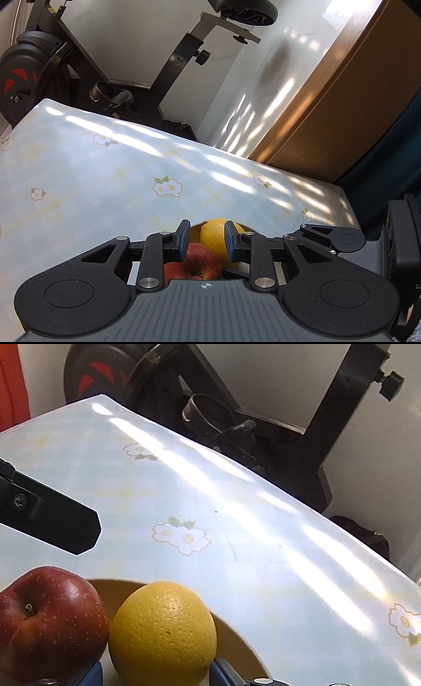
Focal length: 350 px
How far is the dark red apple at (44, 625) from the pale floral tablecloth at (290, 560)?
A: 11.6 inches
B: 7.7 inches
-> B
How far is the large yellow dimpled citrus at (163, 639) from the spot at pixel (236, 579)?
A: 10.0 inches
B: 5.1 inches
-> B
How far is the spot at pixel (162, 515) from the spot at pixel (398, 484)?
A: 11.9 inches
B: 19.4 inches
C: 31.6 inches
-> C
